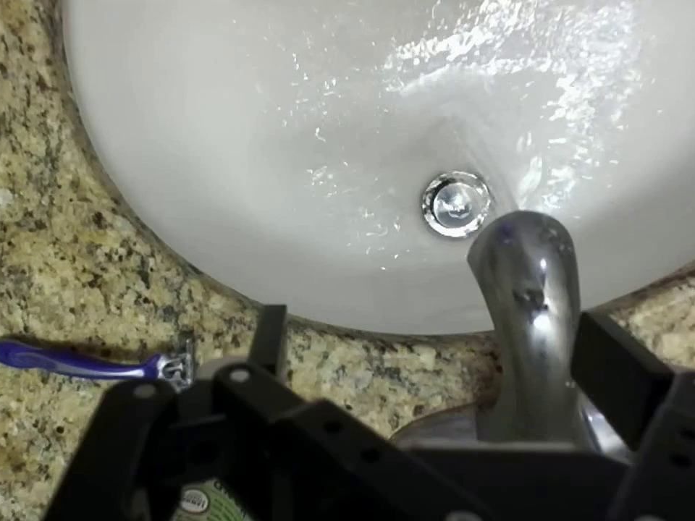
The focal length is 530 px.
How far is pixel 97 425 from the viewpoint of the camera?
9.6cm

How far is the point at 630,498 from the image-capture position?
0.076m

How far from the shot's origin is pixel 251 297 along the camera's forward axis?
0.308 meters

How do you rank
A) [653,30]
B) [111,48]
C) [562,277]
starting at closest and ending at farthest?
[562,277] < [653,30] < [111,48]

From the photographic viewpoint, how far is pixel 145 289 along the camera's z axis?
0.296 meters

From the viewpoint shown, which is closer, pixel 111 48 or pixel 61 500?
pixel 61 500

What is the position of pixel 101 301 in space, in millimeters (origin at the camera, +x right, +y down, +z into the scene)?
(-140, 23, 300)

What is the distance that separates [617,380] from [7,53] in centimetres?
31.3

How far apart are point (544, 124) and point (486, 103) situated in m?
0.032

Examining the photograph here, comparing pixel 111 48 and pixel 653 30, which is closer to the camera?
pixel 653 30

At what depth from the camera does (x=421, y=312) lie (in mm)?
303

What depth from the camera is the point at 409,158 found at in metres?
0.283

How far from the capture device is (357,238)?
0.298 m

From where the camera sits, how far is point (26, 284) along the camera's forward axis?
0.303 meters

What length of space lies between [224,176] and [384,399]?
0.506 feet

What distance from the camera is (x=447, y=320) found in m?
0.302

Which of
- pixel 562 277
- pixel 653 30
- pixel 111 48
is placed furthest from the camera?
pixel 111 48

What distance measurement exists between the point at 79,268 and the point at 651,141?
0.313 meters

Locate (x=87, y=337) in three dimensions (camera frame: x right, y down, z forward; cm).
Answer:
(-15.2, 4.5, 30.7)

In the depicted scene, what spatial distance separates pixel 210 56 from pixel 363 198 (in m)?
0.110

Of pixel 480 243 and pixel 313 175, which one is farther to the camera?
pixel 313 175

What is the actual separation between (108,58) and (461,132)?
19.0 cm

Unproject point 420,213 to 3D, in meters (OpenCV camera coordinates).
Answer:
(0.040, -0.026, 0.291)
